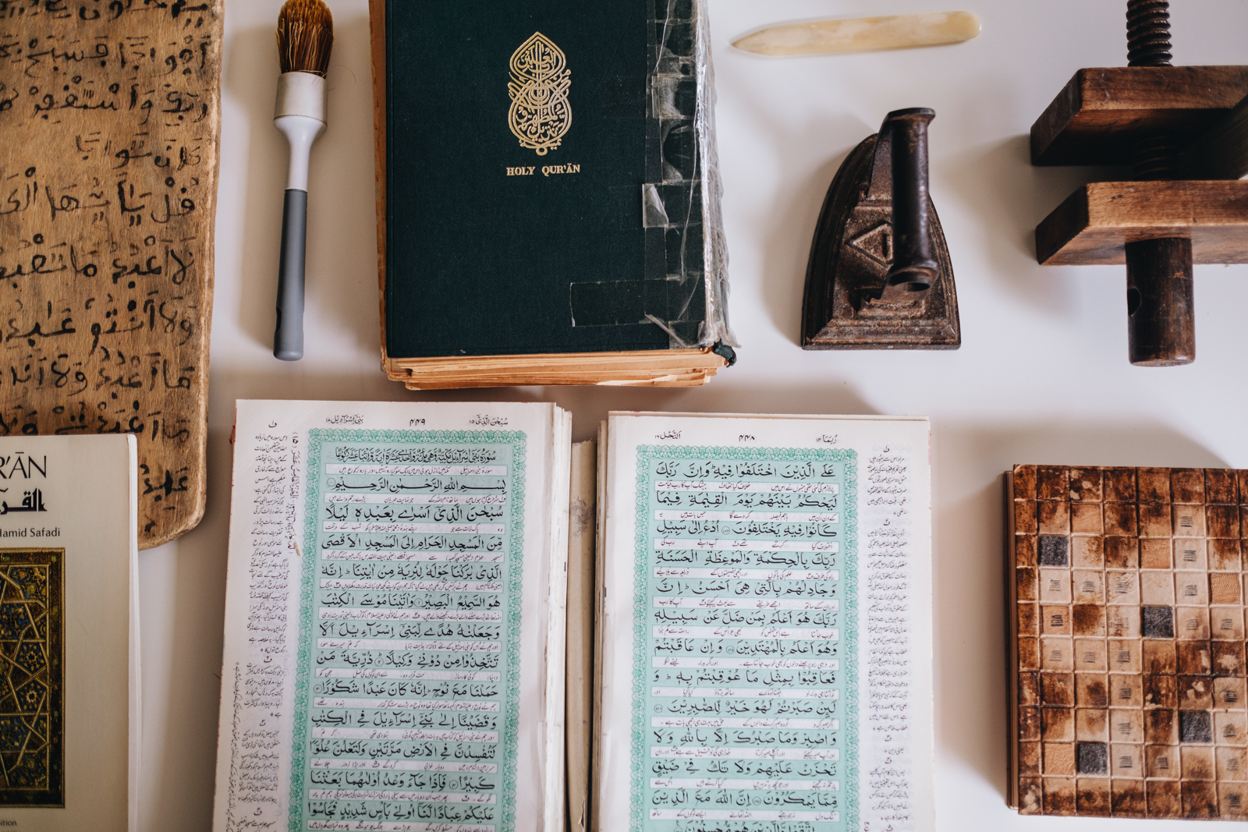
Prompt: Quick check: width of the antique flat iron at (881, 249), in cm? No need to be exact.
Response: Roughly 8 centimeters.

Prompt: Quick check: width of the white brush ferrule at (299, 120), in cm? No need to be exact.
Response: Roughly 3 centimeters.

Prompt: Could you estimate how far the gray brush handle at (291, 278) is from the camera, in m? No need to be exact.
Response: Roughly 0.54 meters.

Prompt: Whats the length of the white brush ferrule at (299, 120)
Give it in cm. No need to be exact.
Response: Roughly 8 centimeters.

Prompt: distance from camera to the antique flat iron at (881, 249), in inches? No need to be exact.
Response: Roughly 21 inches.

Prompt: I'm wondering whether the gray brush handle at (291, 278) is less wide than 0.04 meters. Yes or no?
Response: Yes.

